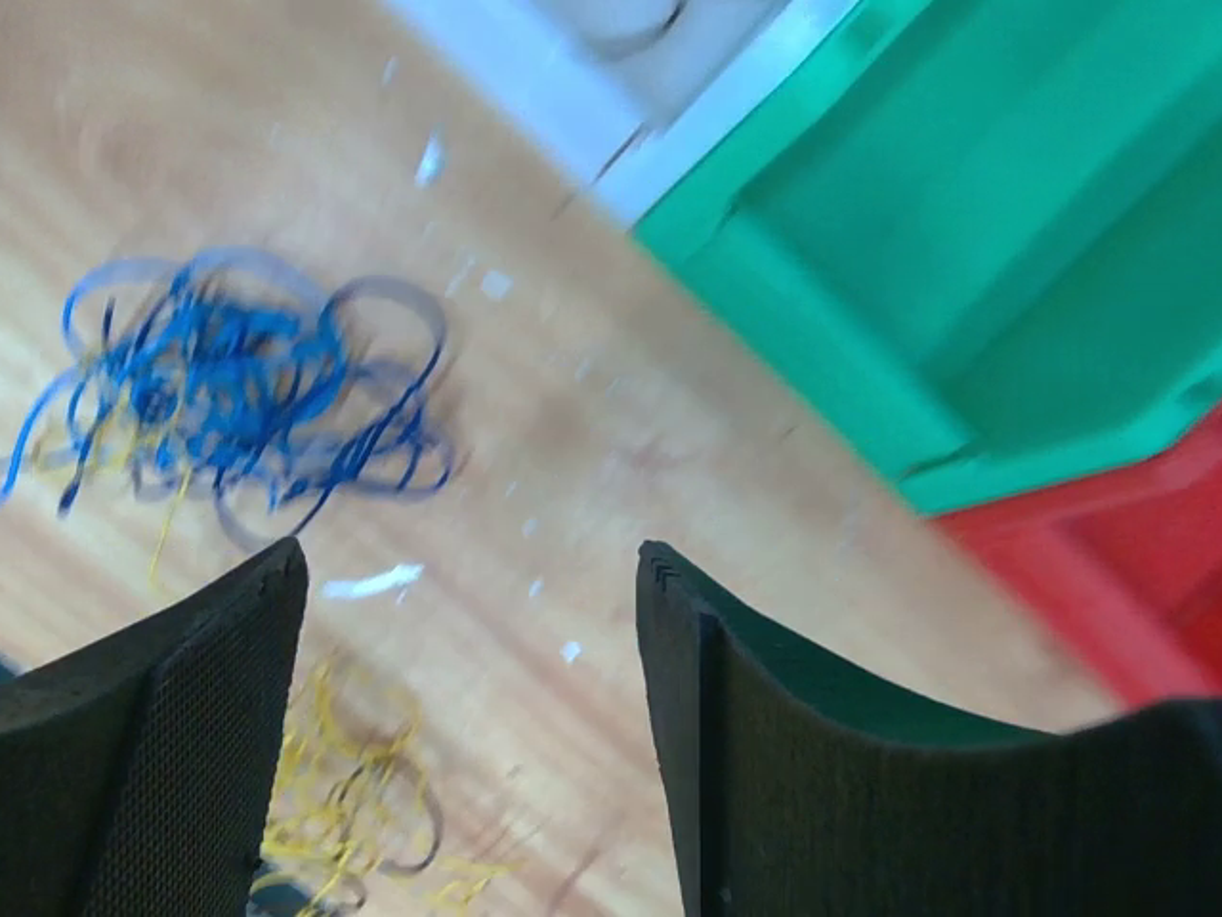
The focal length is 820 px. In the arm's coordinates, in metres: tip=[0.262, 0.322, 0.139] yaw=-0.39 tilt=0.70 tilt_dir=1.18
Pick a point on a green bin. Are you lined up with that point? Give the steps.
Green bin: pixel (993, 228)
Going straight down, the gripper lands at: (489, 450)
Gap right in the picture ~ 0.156 m
Gap up in the picture ~ 0.071 m
Picture right, in the arm's axes = (cos(yaw), sin(yaw)) = (cos(-0.39), sin(-0.39)) = (0.925, -0.380)
Picture up, in the arm's axes = (-sin(yaw), cos(yaw)) = (0.380, 0.925)
Move = gap right * picture right + gap up * picture up = 0.156 * (0.925, -0.380) + 0.071 * (0.380, 0.925) = (0.171, 0.006) m
Target = tip + move = (0.262, 0.322) + (0.171, 0.006) = (0.433, 0.328) m
Length of the move = sqrt(0.171**2 + 0.006**2) = 0.171 m
Lined up (within 0.02 m)? 0.171 >= 0.02, so no
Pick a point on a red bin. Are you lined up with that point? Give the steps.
Red bin: pixel (1158, 554)
Going straight down, the gripper lands at: (489, 450)
Gap right in the picture ~ 0.222 m
Gap up in the picture ~ -0.035 m
Picture right, in the arm's axes = (cos(yaw), sin(yaw)) = (cos(-0.39), sin(-0.39)) = (0.925, -0.380)
Picture up, in the arm's axes = (-sin(yaw), cos(yaw)) = (0.380, 0.925)
Move = gap right * picture right + gap up * picture up = 0.222 * (0.925, -0.380) + (-0.035) * (0.380, 0.925) = (0.192, -0.117) m
Target = tip + move = (0.262, 0.322) + (0.192, -0.117) = (0.454, 0.205) m
Length of the move = sqrt(0.192**2 + (-0.117)**2) = 0.225 m
Lined up (within 0.02 m)? 0.225 >= 0.02, so no
